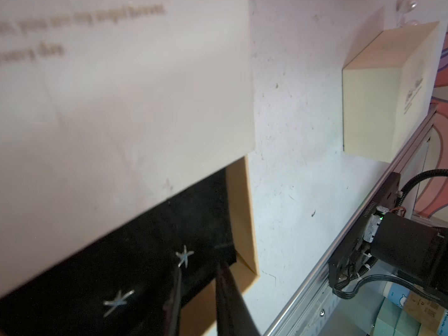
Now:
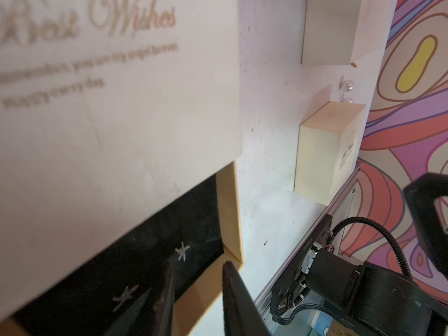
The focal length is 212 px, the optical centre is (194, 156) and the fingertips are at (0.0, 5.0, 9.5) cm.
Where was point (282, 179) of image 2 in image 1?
[327, 139]
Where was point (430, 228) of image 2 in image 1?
out of view
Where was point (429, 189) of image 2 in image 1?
out of view
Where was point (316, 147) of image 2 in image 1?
[367, 93]
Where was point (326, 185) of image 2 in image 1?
[386, 138]
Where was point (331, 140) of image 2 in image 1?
[388, 80]
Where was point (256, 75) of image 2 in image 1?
[272, 16]
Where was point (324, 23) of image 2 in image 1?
out of view
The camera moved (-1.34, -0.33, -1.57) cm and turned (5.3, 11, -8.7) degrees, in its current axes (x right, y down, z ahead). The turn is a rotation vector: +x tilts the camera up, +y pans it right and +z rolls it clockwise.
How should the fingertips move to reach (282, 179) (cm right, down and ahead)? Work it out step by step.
Same point in image 1: (327, 139)
Lens distortion: small
With the camera's turn undone = (327, 139) rotated by (-5.3, -11, 8.7) degrees = (276, 175)
Disparity in x = 276 - 282 = -6 px, too small to triangulate
Estimated depth ≈ 21.7 cm
Right of the camera ≈ 9.0 cm
Down from the camera ≈ 2.2 cm
Offset = (right, down, depth) - fingertips = (9.0, 2.2, 21.7) - (0.0, 5.0, 9.5) = (9.0, -2.8, 12.2) cm
Between the fingers? no
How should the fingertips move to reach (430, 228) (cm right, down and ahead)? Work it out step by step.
Same point in image 1: out of view, so can't triangulate
Estimated depth ≈ 12.4 cm
Right of the camera ≈ 13.8 cm
Down from the camera ≈ 4.0 cm
Offset = (right, down, depth) - fingertips = (13.8, 4.0, 12.4) - (0.0, 5.0, 9.5) = (13.8, -1.0, 2.9) cm
Between the fingers? no
